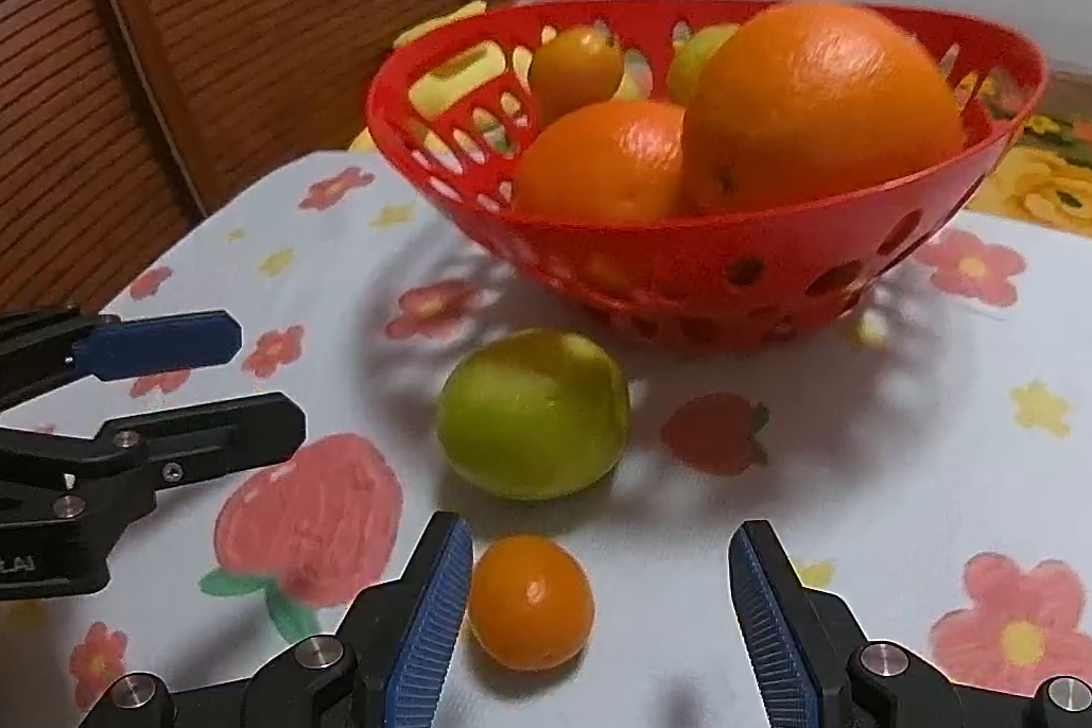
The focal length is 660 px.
Prompt: Which side, left or right, should the arm veer to deliberately nudge the large orange at (819, 100)?
Response: Right.

Prompt: With x growing to the right, is centre_x minus the large orange at (819, 100)'s x less than zero?
Response: Yes.

Prompt: If you crop this photo from the bottom edge upward, is the large orange at (819, 100) the last of the two to be cut away, compared with the green fruit at (537, 406)?
Response: Yes.

